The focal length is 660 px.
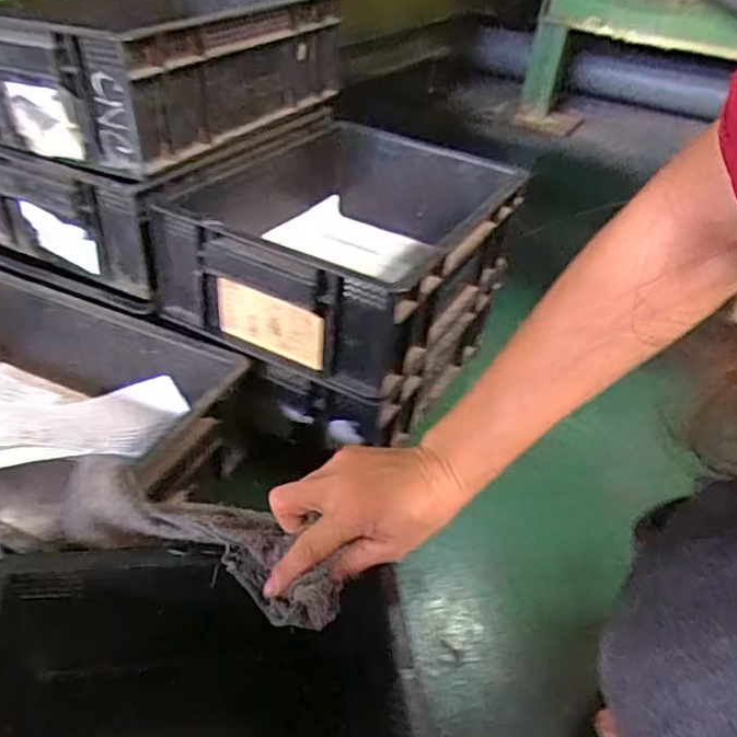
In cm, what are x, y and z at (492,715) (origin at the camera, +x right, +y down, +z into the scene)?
(9.0, 25.2, 47.3)

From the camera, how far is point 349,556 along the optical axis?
0.40m

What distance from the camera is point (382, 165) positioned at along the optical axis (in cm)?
78.8

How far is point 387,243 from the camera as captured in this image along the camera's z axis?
0.81 m

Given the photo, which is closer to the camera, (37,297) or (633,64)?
(37,297)

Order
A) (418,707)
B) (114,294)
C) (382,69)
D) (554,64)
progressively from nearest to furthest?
(418,707), (114,294), (382,69), (554,64)

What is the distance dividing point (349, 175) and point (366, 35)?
26.02 inches

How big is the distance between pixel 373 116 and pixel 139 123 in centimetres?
118.3

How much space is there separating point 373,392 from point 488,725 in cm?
26.6

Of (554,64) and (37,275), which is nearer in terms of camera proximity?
(37,275)

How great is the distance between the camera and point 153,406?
2.141ft

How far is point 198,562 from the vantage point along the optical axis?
41.1 cm

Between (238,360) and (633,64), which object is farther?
(633,64)

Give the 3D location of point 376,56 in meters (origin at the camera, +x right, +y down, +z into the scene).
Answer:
(0.015, -0.644, 1.393)

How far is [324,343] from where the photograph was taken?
55.7 centimetres

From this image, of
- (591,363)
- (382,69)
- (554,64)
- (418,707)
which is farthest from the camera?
(554,64)

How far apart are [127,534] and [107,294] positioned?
30.5 centimetres

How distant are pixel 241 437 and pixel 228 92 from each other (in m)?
0.33

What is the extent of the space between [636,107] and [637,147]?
24.0 cm

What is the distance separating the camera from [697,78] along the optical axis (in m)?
1.67

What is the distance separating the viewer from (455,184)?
2.595ft

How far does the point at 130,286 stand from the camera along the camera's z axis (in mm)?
645

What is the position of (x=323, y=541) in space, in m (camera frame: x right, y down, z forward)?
(-0.027, 0.104, 0.394)
